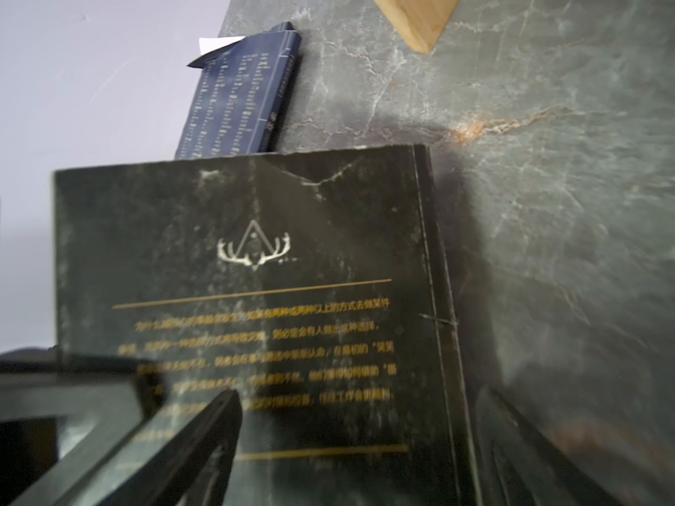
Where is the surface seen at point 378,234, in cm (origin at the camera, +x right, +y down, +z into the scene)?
(1.5, -0.7, 10.4)

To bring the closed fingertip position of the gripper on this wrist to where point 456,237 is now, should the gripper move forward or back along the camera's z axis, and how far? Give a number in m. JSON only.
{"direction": "forward", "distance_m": 0.025}

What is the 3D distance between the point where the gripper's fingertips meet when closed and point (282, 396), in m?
0.024

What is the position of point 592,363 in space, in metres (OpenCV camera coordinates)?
(0.080, 0.032, 0.084)

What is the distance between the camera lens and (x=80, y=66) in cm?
36.2

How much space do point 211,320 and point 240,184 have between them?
0.050 metres

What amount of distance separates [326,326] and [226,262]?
4.4 centimetres

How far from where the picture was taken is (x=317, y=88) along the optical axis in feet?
0.684

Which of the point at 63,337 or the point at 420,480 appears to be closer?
the point at 420,480

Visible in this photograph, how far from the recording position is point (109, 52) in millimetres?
366

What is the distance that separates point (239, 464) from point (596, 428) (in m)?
0.112

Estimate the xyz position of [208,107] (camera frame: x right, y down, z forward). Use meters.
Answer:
(-0.123, -0.131, 0.277)

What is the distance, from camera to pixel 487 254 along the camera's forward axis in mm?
110

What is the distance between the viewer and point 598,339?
0.276ft

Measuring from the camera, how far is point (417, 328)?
96 millimetres

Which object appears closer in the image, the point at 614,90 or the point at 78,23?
the point at 614,90

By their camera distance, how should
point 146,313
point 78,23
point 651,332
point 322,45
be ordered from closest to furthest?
1. point 651,332
2. point 146,313
3. point 322,45
4. point 78,23

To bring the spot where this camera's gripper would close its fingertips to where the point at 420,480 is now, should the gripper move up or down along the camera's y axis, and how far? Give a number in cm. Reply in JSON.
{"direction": "down", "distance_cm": 1.9}

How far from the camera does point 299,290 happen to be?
0.105 m

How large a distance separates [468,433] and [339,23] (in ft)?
0.789

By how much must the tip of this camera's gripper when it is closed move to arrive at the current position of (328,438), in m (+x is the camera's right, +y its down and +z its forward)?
(-0.008, 0.009, -0.001)

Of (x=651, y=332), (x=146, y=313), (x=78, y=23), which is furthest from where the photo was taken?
(x=78, y=23)

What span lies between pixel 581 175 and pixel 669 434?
0.074 m

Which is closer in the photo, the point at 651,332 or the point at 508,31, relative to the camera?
the point at 651,332

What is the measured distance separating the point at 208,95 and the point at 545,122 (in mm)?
286

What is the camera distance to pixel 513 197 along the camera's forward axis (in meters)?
0.106

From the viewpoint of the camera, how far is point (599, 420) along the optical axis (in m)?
0.082
